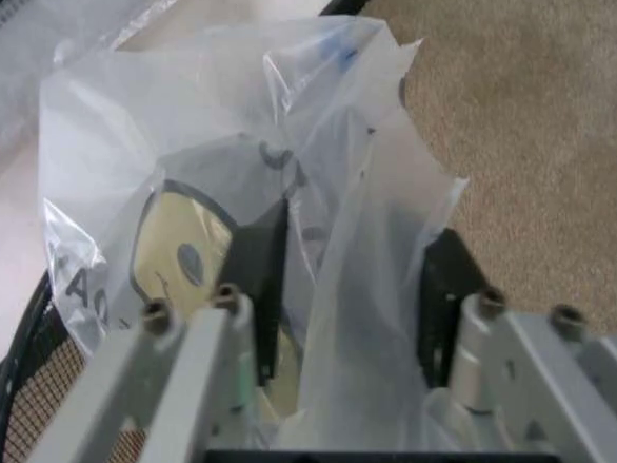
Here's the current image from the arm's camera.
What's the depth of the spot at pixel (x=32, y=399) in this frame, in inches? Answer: 18
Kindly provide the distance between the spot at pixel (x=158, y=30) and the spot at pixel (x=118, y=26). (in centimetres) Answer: 5
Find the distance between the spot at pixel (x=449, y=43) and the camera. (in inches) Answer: 20
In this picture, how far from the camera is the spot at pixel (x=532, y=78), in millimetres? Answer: 469
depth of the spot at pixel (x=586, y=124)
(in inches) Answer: 17
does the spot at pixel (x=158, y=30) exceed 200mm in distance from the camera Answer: yes
